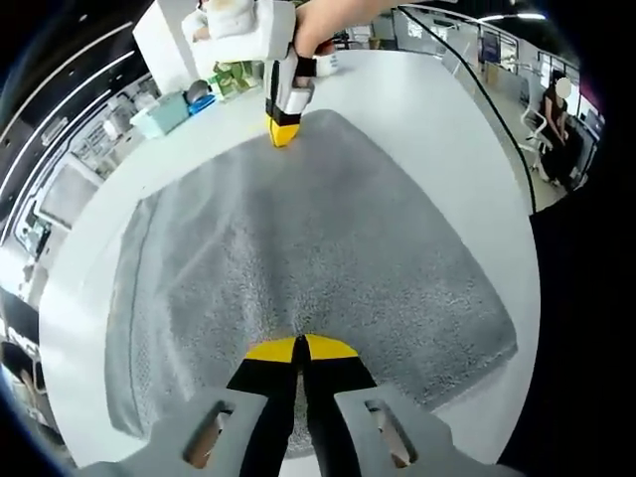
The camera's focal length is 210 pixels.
Between the teal box at (159,114) and the grey towel at (309,238), the distance is 72.3 cm.
Between the round white table at (437,109) and pixel (243,99), the distance is 49.8 cm.
Between pixel (175,144) and pixel (484,230), the distance is 60.7 cm.
Between pixel (412,140) and pixel (471,250), the distance is 15.9 cm.
Between pixel (464,151) and pixel (221,167), the distance is 31.3 cm.
The distance from the camera to the round white table at (437,109) is 26.4 cm.
The scene depth at the grey towel at (309,238) is 15.4 cm.
Of the pair pixel (412,140) and the teal box at (159,114), the one farther out is the teal box at (159,114).
